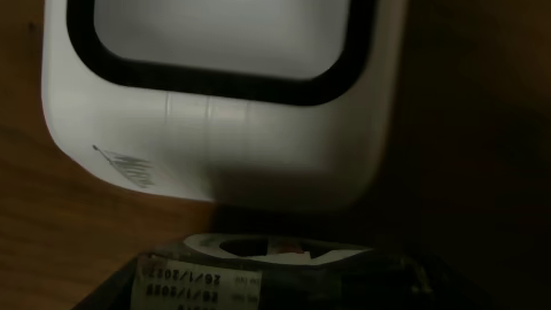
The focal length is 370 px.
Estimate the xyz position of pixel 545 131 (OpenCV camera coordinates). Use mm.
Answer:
(114, -10, 157)

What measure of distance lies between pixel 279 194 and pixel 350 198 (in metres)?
0.022

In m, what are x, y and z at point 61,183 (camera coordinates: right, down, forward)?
(-0.084, 0.011, 0.144)

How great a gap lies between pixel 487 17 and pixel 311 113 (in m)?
0.124

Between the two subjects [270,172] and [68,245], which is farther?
[68,245]

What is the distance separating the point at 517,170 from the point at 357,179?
0.306 ft

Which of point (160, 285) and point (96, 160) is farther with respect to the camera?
point (96, 160)

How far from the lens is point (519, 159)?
15.4 centimetres

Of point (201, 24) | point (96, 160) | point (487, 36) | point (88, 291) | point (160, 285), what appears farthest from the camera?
point (487, 36)

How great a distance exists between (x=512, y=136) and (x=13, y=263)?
0.204 meters

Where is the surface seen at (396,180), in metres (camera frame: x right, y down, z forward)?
(0.049, 0.010, 0.150)

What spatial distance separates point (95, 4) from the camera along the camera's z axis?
0.283 ft

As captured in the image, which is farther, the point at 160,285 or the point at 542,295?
the point at 542,295

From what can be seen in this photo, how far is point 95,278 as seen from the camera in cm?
13.8

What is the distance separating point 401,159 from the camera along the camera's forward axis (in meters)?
0.152

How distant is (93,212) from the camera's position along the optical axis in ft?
0.468

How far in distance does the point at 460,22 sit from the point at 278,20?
0.116 meters

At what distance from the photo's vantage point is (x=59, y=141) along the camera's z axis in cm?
9.9

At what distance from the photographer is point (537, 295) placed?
0.476 ft

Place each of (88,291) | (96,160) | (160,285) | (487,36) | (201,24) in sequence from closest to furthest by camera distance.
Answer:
(160,285) < (201,24) < (96,160) < (88,291) < (487,36)

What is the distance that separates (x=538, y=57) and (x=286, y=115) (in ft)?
0.451

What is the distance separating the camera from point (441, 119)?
15.5 centimetres

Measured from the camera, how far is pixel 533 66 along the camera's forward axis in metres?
0.162
